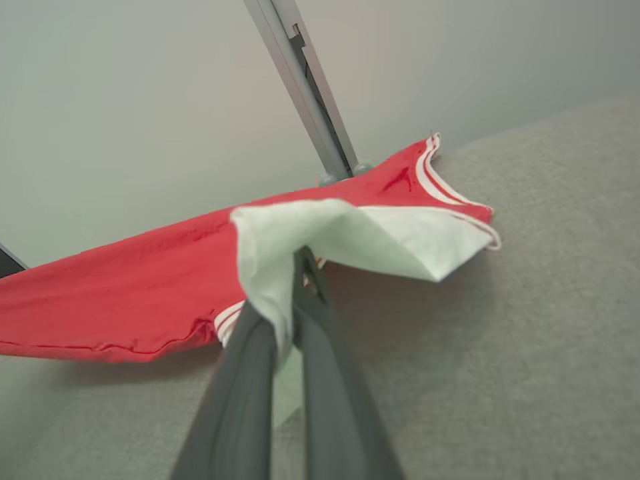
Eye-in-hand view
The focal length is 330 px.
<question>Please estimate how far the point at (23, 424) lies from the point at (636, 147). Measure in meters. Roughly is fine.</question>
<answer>0.50 meters</answer>
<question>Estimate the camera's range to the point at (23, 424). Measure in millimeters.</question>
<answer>Depth: 242 millimeters.</answer>
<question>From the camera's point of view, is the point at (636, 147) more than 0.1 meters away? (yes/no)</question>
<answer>yes</answer>
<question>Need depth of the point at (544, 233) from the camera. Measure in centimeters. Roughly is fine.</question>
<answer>That's 19 centimeters.</answer>
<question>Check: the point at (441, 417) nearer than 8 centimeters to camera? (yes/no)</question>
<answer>no</answer>
